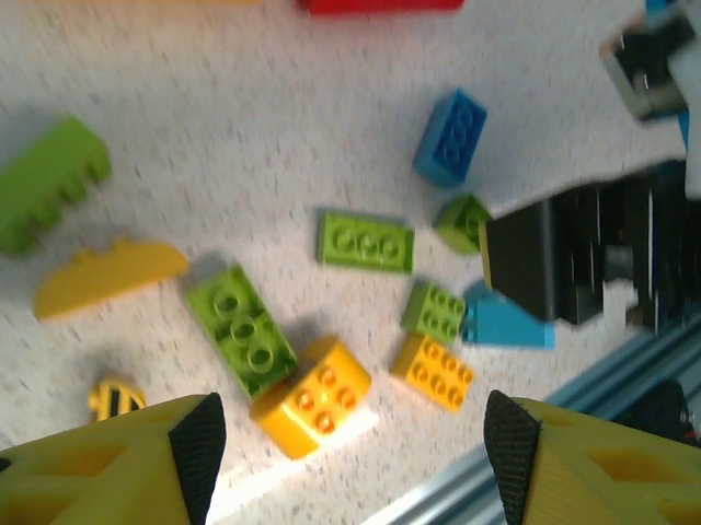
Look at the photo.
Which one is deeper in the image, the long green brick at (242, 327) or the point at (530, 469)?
The long green brick at (242, 327).
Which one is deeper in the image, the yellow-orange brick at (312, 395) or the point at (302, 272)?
The point at (302, 272).
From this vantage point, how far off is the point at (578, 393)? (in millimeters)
About 359 mm.
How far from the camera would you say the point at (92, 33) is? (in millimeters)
About 219 mm.
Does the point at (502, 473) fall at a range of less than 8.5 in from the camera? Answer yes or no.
Yes.
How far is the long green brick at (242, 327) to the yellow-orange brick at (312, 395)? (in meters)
About 0.050 m.
